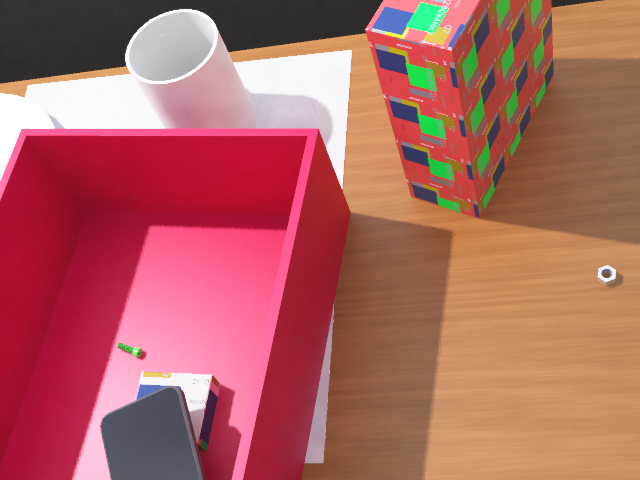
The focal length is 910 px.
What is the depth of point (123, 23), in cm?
117.8
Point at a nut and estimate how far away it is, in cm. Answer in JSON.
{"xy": [609, 271], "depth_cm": 70.3}
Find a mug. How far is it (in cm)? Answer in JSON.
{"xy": [196, 90], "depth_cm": 77.6}
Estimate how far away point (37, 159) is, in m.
0.78
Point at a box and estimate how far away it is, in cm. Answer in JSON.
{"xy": [460, 89], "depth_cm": 62.1}
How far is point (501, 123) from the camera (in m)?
0.72
